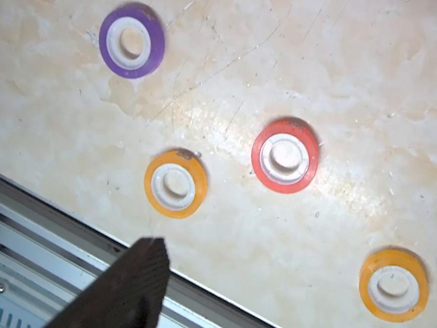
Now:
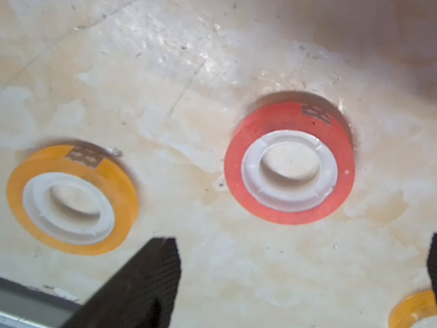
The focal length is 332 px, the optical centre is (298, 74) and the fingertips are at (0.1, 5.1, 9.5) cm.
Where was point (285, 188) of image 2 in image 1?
[283, 172]
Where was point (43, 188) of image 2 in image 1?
[161, 175]
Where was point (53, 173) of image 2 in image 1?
[168, 164]
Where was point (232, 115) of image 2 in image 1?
[255, 130]
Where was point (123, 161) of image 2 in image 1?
[201, 159]
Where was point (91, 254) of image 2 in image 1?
[179, 218]
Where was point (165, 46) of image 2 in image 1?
[225, 95]
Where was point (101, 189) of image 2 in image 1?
[190, 174]
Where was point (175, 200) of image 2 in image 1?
[226, 183]
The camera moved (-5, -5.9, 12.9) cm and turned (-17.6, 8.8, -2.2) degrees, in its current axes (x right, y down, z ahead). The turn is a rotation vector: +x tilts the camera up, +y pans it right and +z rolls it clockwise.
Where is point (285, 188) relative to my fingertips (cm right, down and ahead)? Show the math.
Match in image 1: (283, 172)
Lens distortion: small
Corrected for the turn = (283, 172) rotated by (17.6, -8.8, 2.2) degrees = (231, 66)
Disparity in y = 66 - 188 = -122 px
Pixels from centre = 66 - 74 = -8 px
Depth = (focal length * move down - pixels from centre * move ahead) / disparity = (332 * (-5.9) - (-8) * 12.9) / (-122) = (-1958.8 - (-103.2)) / (-122) = -1855.6 / (-122) = 15.2 cm
Right of the camera ~ -0.6 cm
Down from the camera ~ 4.9 cm
From the fingertips = (right, down, depth) - fingertips = (-0.6, 4.9, 15.2) - (0.1, 5.1, 9.5) = (-0.7, -0.2, 5.7) cm
Is that point where the fingertips would close? no
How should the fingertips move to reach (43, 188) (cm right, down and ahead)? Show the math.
Match in image 1: (161, 175)
Lens distortion: small
Corrected for the turn = (161, 175) rotated by (17.6, -8.8, 2.2) degrees = (102, 67)
Disparity in y = 67 - 188 = -121 px
Pixels from centre = 67 - 74 = -7 px
Depth = (focal length * move down - pixels from centre * move ahead) / disparity = (332 * (-5.9) - (-7) * 12.9) / (-121) = (-1958.8 - (-90.3)) / (-121) = -1868.5 / (-121) = 15.4 cm
Right of the camera ~ -11.9 cm
Down from the camera ~ 5.0 cm
From the fingertips = (right, down, depth) - fingertips = (-11.9, 5.0, 15.4) - (0.1, 5.1, 9.5) = (-12.0, -0.1, 5.9) cm
Is that point where the fingertips would close? no
